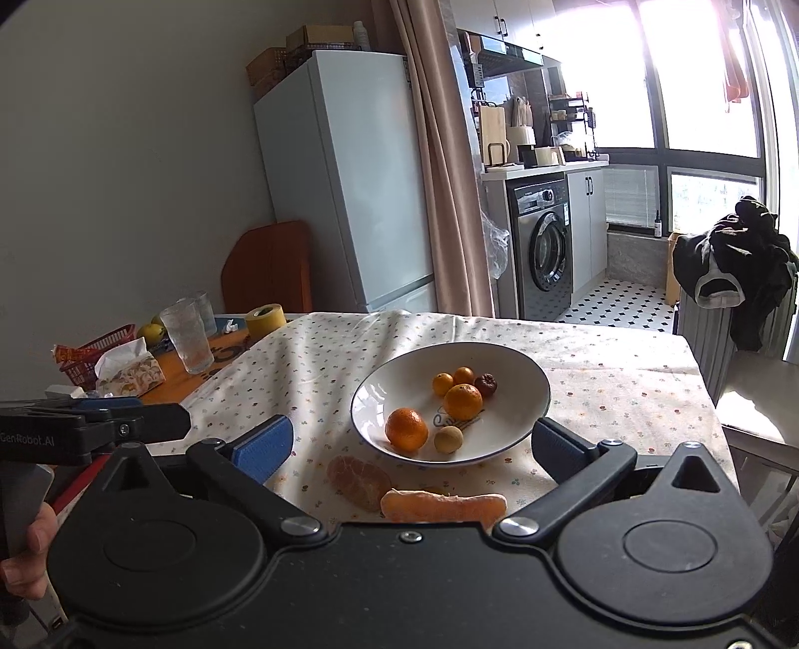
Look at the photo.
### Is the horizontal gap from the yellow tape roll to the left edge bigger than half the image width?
no

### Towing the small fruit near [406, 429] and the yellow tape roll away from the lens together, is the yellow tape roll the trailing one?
no

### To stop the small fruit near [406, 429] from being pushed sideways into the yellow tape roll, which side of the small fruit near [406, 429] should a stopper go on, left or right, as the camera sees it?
left

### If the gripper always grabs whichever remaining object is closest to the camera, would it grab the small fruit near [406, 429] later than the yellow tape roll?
no

